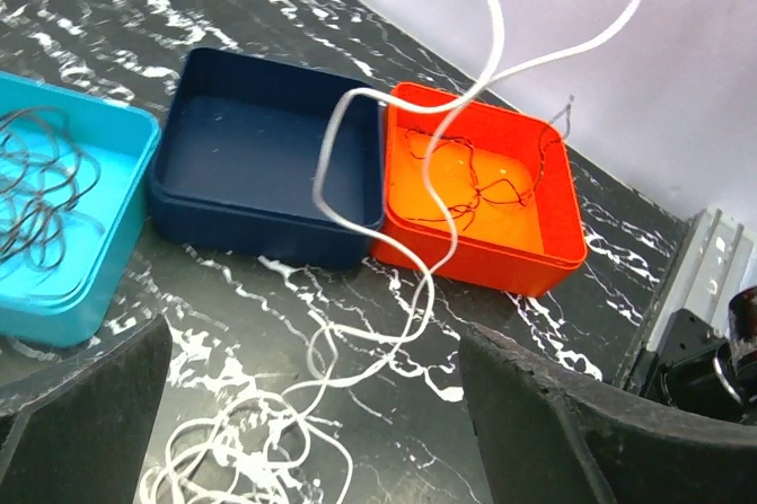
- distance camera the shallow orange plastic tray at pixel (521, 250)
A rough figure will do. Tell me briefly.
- About 40 cm.
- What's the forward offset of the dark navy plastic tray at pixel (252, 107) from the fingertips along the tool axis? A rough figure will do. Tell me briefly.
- Roughly 37 cm ahead of the tips.
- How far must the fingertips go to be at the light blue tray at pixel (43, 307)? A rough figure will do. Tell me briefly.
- Looks like 22 cm.
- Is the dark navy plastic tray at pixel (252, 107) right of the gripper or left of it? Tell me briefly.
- Left, no doubt.
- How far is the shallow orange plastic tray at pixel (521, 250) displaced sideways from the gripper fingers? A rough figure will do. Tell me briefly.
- About 17 cm right, I think.
